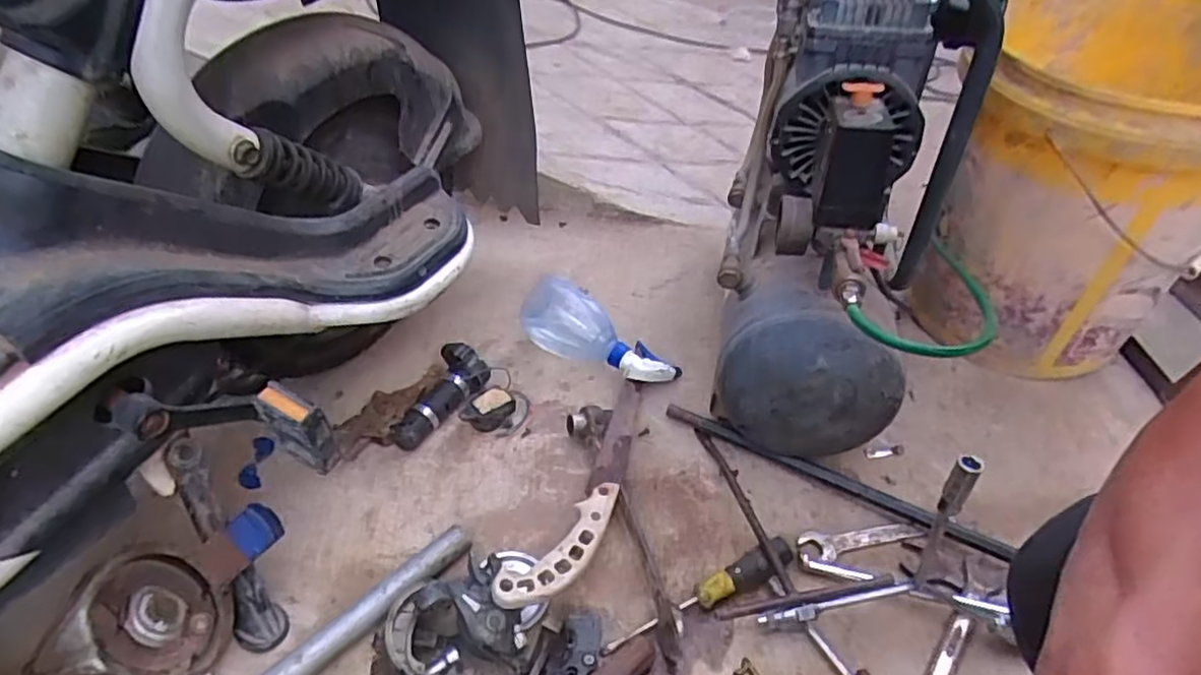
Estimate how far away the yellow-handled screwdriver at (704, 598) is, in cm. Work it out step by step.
Edge pixels: (602, 653), (782, 537)
Real span parallel to the image plane ≈ 19.3 cm
Span in the image = √((782 − 602)² + (653 − 537)²) = 214 px
Focal length ≈ 680 px
Distance from the camera = focal length × real span ÷ span in the image = 680 × 19.3 ÷ 214 = 61.3 cm
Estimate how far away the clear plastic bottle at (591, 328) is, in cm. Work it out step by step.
Edge pixels: (540, 278), (670, 382)
Real span parallel to the image plane ≈ 20.8 cm
Span in the image = √((670 − 540)² + (382 − 278)²) = 166 px
Distance from the camera = focal length × real span ÷ span in the image = 680 × 20.8 ÷ 166 = 85.2 cm
